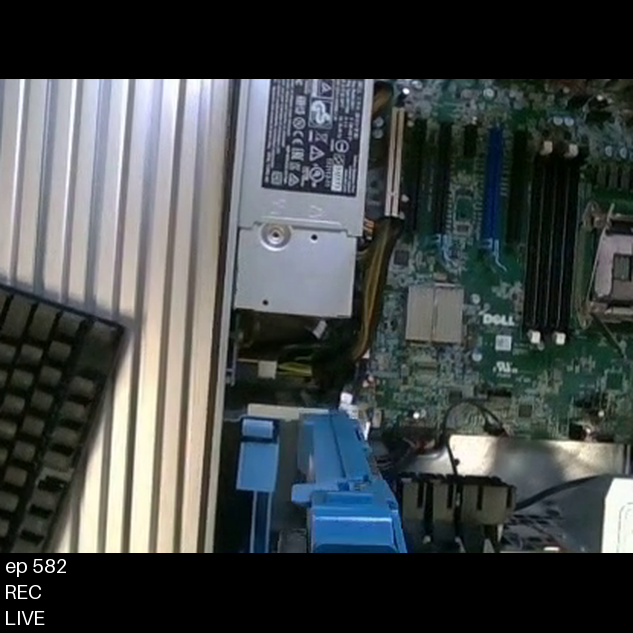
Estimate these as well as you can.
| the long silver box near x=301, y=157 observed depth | 12.4 inches. |
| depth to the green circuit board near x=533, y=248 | 19.0 inches. |
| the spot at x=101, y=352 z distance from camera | 17.4 inches. |
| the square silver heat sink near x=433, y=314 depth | 18.4 inches. |
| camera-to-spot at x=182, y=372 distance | 18.6 inches. |
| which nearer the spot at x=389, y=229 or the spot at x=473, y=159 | The spot at x=389, y=229. |
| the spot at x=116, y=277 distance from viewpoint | 18.4 inches. |
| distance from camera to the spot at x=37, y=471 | 17.1 inches. |
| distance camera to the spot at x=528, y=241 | 19.0 inches. |
